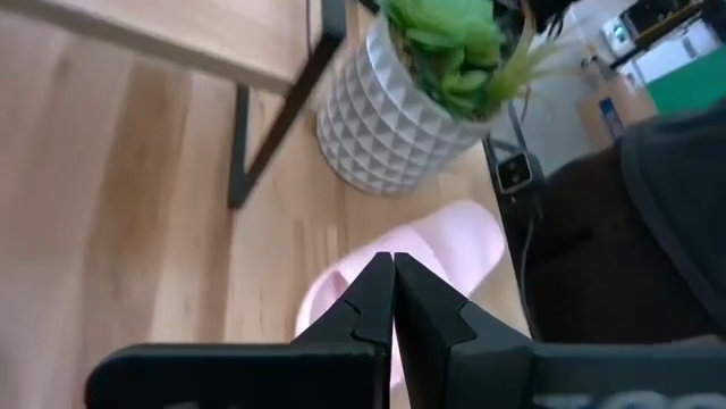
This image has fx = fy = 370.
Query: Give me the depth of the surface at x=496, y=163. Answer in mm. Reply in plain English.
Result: The camera sees the surface at x=496, y=163 at a depth of 473 mm.
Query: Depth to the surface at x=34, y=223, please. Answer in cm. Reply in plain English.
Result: In this image, the depth of the surface at x=34, y=223 is roughly 21.8 cm.
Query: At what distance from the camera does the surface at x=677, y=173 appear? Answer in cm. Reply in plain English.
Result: The depth of the surface at x=677, y=173 is 55.6 cm.
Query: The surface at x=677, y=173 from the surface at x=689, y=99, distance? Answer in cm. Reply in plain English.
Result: Measured point to point, the surface at x=677, y=173 and the surface at x=689, y=99 are 273.5 cm apart.
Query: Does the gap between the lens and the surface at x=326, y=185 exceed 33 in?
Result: nope
